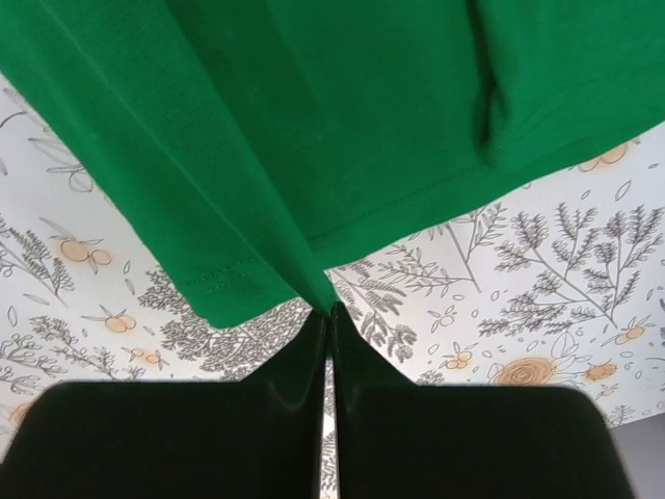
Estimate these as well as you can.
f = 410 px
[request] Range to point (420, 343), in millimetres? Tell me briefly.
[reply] Roughly 238 mm from the viewpoint.
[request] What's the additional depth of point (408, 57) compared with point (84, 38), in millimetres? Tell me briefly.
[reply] by 31 mm
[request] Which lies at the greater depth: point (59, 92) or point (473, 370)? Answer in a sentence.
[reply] I think point (473, 370).
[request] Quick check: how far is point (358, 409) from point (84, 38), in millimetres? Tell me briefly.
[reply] Looks like 126 mm.
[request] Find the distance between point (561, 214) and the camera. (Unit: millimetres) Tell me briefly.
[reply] About 190 mm.
